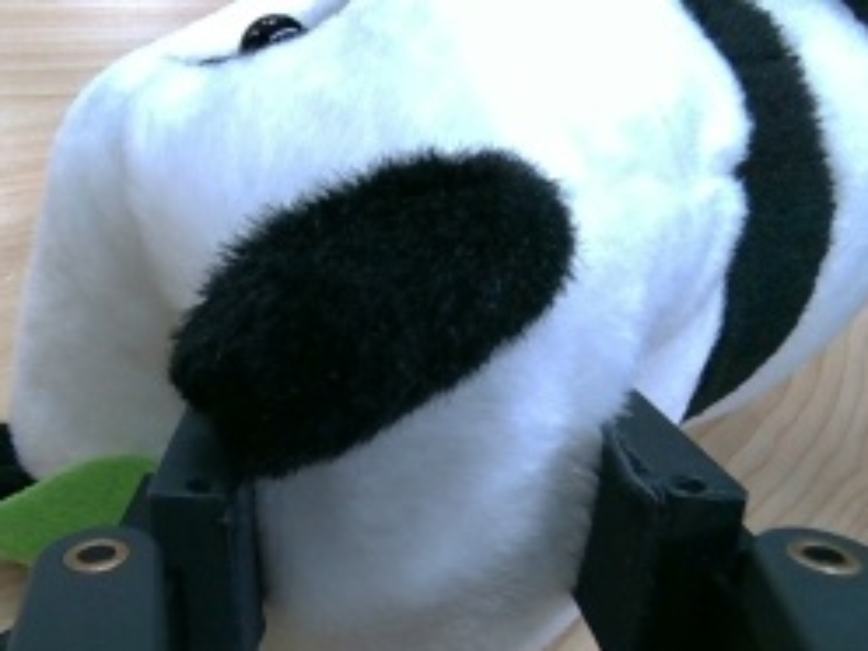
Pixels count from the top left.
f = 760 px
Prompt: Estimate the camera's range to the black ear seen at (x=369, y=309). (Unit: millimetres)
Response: 92 millimetres

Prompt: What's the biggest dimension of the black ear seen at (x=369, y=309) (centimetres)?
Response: 5.3 centimetres

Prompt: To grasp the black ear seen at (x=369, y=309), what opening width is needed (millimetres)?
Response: 29 millimetres

